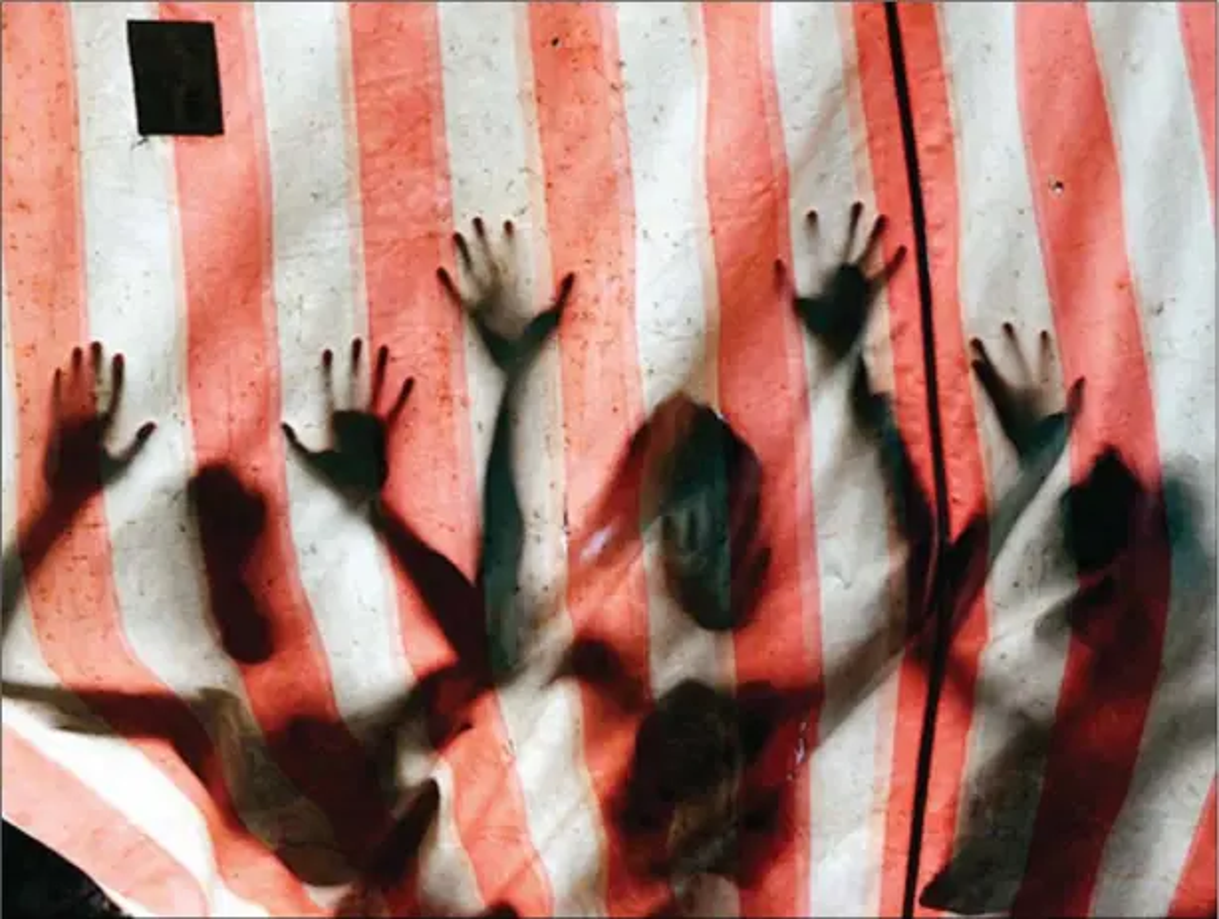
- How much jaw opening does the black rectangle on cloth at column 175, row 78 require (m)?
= 0.08
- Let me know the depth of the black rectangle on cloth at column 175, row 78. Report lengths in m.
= 1.89
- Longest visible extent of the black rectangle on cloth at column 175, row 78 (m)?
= 0.12
